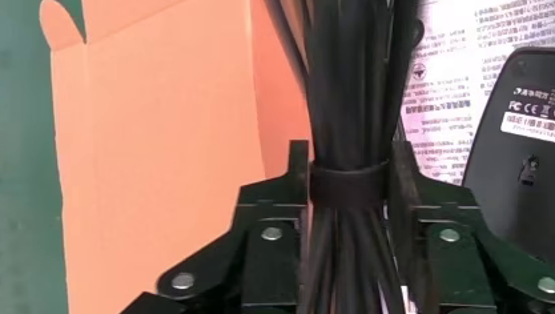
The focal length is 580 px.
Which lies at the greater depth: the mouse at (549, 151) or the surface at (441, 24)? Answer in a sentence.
Of the mouse at (549, 151) and the surface at (441, 24), the one farther from the camera is the surface at (441, 24).
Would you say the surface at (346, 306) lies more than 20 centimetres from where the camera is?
No
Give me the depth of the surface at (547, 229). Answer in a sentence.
The range from the camera to the surface at (547, 229) is 21.9 centimetres.
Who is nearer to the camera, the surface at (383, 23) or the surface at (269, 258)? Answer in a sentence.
Of the surface at (383, 23) and the surface at (269, 258), the one in front from the camera's view is the surface at (269, 258).
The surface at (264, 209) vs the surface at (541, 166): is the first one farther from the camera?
No
